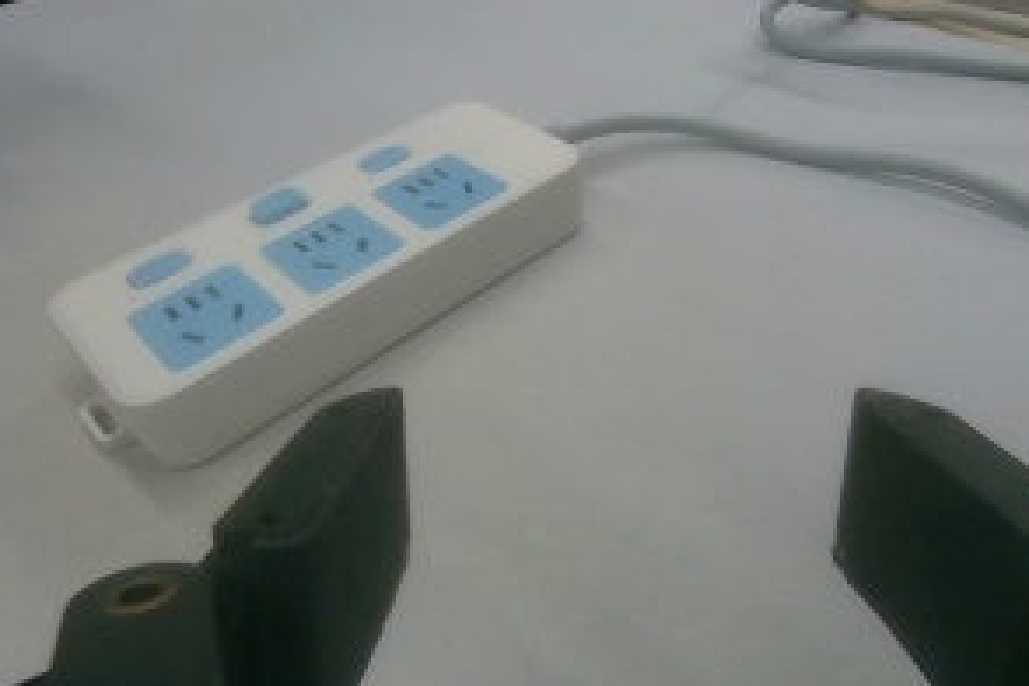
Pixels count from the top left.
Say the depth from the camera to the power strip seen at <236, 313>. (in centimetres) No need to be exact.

about 21 cm

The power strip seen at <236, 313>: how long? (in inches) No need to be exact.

about 6 in

